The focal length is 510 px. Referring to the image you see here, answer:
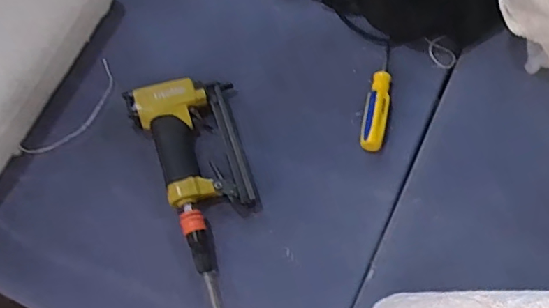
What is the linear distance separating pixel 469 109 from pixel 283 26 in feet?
0.989

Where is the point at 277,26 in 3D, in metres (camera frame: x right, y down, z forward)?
(0.005, -0.199, 0.796)

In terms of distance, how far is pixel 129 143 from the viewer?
0.723 meters

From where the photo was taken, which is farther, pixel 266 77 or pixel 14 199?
pixel 266 77

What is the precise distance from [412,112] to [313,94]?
14.1 cm

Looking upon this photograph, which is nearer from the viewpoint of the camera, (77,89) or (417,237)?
(417,237)

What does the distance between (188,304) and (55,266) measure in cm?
17.2

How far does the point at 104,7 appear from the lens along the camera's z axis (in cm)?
80.0

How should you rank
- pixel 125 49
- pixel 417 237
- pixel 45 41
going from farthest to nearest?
pixel 125 49, pixel 45 41, pixel 417 237

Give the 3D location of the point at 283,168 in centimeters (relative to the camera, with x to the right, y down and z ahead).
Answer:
(1.3, 1.9, 69.7)

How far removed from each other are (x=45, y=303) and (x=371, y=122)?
0.462 meters

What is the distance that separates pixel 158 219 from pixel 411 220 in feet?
1.068

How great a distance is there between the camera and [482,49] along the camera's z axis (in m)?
0.748

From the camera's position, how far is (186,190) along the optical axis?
25.47 inches

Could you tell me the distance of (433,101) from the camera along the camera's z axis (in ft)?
2.350

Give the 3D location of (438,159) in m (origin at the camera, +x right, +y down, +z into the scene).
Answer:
(0.219, 0.008, 0.685)

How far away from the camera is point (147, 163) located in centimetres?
70.8

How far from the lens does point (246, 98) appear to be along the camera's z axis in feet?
2.433

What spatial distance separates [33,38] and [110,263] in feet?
1.061

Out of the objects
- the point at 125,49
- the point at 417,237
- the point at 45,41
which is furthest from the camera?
the point at 125,49

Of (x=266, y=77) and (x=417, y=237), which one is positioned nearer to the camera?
(x=417, y=237)

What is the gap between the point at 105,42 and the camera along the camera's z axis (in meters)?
0.791

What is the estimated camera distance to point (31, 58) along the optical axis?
690 millimetres
